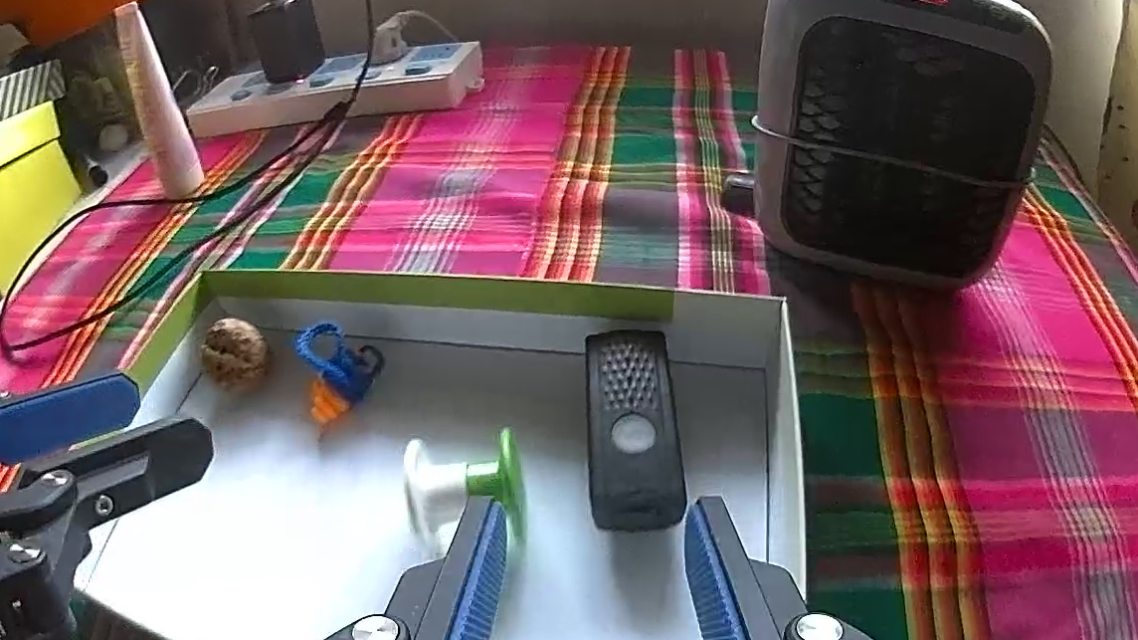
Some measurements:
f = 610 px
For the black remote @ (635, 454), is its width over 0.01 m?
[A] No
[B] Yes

[B]

